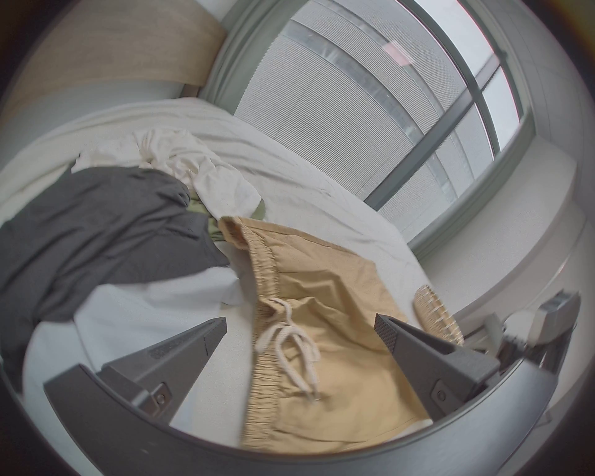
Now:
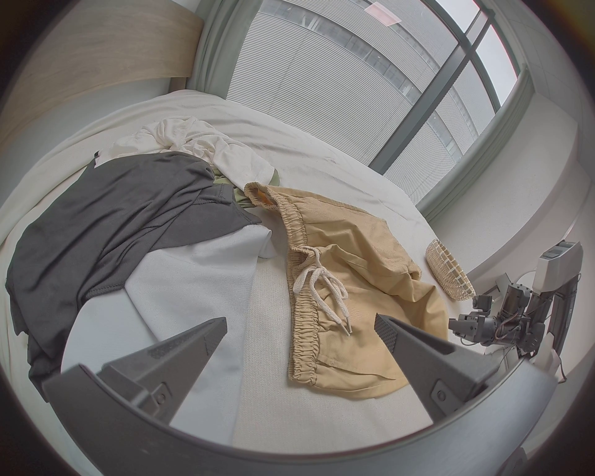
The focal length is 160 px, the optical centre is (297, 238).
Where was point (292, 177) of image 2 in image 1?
[280, 209]
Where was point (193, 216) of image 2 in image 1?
[154, 249]
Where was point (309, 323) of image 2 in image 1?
[269, 387]
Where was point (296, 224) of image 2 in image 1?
[268, 273]
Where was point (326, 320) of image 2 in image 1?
[289, 386]
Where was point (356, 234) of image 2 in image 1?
[338, 285]
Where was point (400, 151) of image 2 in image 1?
[397, 188]
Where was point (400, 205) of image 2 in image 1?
[391, 244]
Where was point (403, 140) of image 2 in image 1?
[400, 179]
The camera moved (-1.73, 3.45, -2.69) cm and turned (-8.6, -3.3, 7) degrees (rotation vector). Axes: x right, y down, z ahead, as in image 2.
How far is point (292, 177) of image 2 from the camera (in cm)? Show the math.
Same point in image 1: (280, 209)
Lens distortion: small
Without the rotation = (280, 209) rotated by (8.6, 3.3, -7) degrees = (284, 185)
Shift in x = 284 - 292 = -8 px, too small to triangulate
Depth ≈ 40.4 cm
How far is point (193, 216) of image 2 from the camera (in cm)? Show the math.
Same point in image 1: (154, 249)
Lens distortion: too large to triangulate
Depth ≈ 16.8 cm
